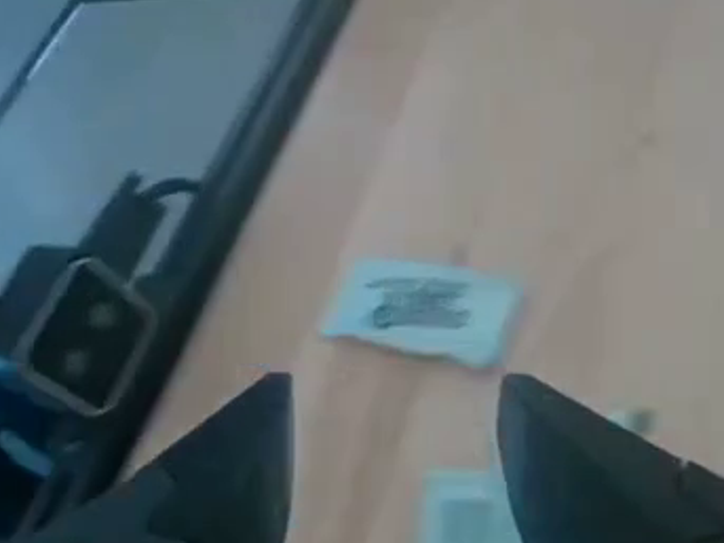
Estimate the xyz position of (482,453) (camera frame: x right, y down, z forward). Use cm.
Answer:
(3.5, 5.3, 19.9)

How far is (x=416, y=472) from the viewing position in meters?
0.203

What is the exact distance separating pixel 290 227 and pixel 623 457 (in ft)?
0.682

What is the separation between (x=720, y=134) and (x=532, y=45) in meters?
0.085

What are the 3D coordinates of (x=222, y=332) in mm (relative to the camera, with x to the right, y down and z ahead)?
(-52, 23, 254)

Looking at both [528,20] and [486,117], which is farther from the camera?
[528,20]

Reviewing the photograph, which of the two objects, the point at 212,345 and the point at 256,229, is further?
the point at 256,229

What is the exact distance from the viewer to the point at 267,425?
0.278ft

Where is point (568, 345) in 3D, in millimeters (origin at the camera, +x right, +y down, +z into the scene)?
(63, 23, 210)

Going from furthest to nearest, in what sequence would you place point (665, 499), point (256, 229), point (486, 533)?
1. point (256, 229)
2. point (486, 533)
3. point (665, 499)

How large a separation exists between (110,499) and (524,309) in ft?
0.569

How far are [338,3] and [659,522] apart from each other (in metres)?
0.326

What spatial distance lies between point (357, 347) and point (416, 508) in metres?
0.058

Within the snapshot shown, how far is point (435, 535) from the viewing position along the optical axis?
7.46 inches

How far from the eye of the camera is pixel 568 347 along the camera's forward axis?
210mm

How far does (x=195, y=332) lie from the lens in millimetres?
258

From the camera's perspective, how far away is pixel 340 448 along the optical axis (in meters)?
0.214

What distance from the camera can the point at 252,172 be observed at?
29.4cm

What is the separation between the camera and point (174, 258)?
27.0 cm

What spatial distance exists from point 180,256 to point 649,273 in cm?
17.1

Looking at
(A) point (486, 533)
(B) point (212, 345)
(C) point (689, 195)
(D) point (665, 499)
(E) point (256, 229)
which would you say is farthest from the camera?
(E) point (256, 229)

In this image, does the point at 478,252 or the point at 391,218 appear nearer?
the point at 478,252

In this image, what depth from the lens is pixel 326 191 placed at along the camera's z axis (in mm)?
277
